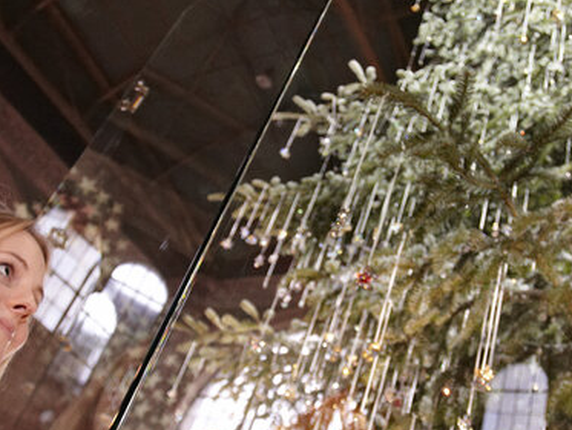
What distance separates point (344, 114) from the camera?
10.0 ft

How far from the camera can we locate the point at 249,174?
1.22 metres

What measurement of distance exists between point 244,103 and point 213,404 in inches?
26.6

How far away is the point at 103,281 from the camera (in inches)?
36.8

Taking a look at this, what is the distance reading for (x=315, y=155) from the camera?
3.25 m

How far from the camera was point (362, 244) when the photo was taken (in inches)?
124

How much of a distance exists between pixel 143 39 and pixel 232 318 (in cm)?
567

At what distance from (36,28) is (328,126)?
192 inches

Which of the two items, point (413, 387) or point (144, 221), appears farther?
point (413, 387)

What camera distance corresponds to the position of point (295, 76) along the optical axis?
120 cm

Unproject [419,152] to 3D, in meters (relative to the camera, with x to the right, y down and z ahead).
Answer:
(0.49, -0.22, 2.26)

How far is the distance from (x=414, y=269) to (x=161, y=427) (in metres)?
1.76

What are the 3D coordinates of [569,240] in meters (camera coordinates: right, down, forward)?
(1.10, 0.10, 2.32)

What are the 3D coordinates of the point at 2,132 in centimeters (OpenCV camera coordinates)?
(-295, -83, 686)

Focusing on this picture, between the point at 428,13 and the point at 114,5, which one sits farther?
the point at 114,5

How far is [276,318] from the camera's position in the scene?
2954mm

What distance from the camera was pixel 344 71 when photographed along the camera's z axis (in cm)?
234

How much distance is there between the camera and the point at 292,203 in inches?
119

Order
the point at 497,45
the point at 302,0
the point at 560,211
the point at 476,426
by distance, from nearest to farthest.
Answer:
the point at 302,0
the point at 560,211
the point at 476,426
the point at 497,45

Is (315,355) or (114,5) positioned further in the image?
(114,5)

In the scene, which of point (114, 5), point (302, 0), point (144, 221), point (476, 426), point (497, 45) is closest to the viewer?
point (144, 221)

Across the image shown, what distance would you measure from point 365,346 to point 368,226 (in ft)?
2.58

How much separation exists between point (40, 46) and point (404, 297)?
5.73m
